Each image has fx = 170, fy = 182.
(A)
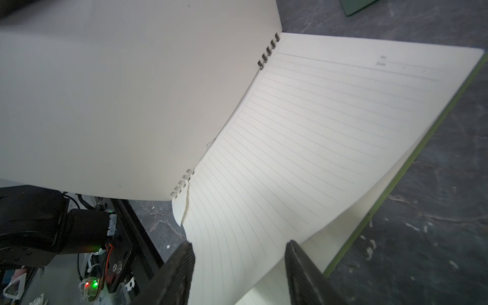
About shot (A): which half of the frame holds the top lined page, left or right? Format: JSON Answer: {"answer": "right"}
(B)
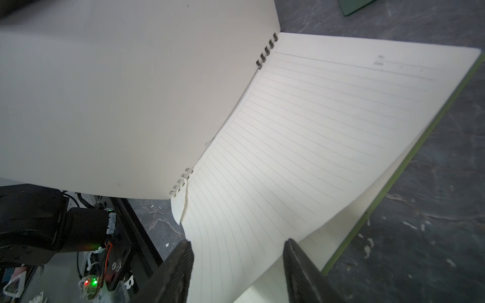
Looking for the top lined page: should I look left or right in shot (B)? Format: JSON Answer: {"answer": "right"}
